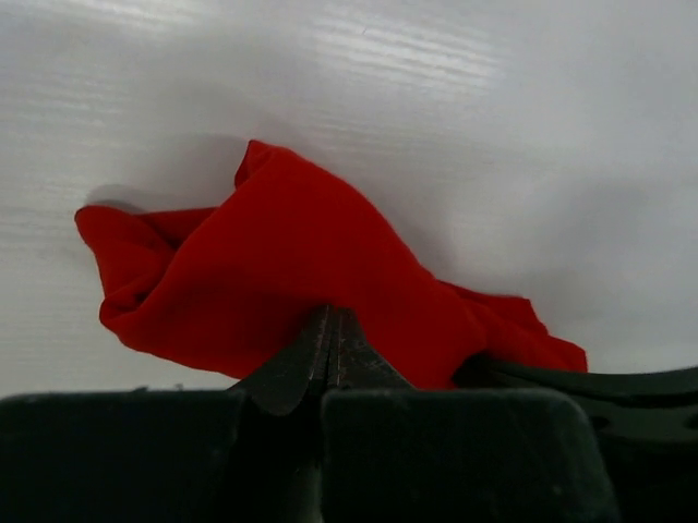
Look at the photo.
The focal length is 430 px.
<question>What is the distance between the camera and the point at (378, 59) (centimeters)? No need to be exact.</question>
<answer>About 18 centimeters</answer>
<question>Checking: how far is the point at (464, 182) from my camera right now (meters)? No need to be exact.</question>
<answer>About 0.21 meters</answer>
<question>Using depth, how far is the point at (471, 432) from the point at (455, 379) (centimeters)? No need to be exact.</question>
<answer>About 20 centimeters</answer>
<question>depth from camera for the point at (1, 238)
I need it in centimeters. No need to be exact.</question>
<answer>About 16 centimeters</answer>
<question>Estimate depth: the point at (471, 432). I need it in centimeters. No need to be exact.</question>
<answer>About 3 centimeters</answer>
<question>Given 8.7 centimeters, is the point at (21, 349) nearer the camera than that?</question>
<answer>No</answer>
